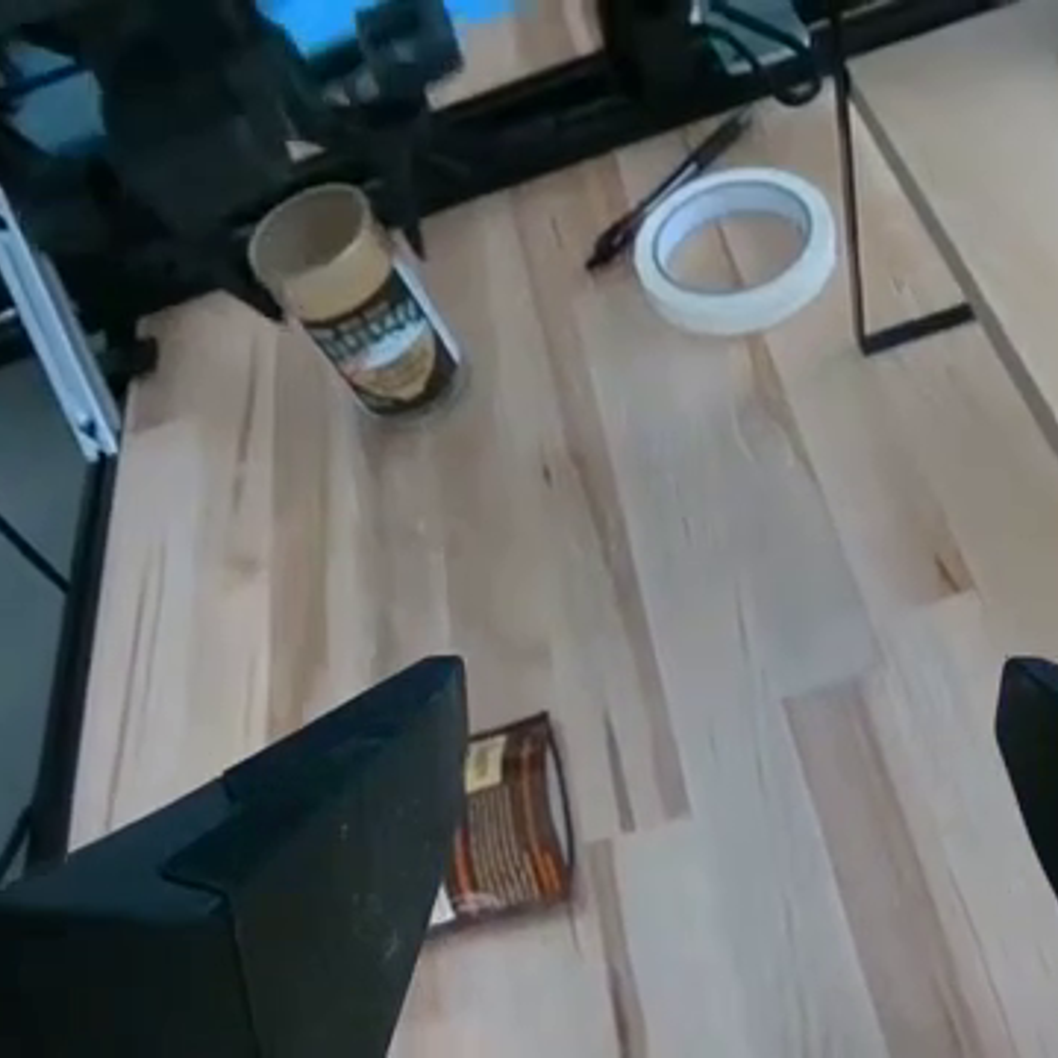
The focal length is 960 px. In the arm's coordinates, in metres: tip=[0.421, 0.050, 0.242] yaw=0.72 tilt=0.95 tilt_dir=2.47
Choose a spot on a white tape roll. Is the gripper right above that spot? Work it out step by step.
White tape roll: pixel (771, 192)
Where the gripper would land: (864, 989)
Offset right in the image ~ -0.003 m
Offset up in the image ~ 0.379 m
Image right, in the arm's axes = (cos(yaw), sin(yaw)) = (cos(0.72), sin(0.72)) = (0.752, 0.659)
Image up, in the arm's axes = (-sin(yaw), cos(yaw)) = (-0.659, 0.752)
Move = offset right * image right + offset up * image up = -0.003 * (0.752, 0.659) + 0.379 * (-0.659, 0.752) = (-0.252, 0.283) m
Target = tip + move = (0.421, 0.050) + (-0.252, 0.283) = (0.169, 0.333) m
Length of the move = sqrt((-0.252)**2 + 0.283**2) = 0.379 m
Lined up (within 0.02 m)? 0.379 >= 0.02, so no
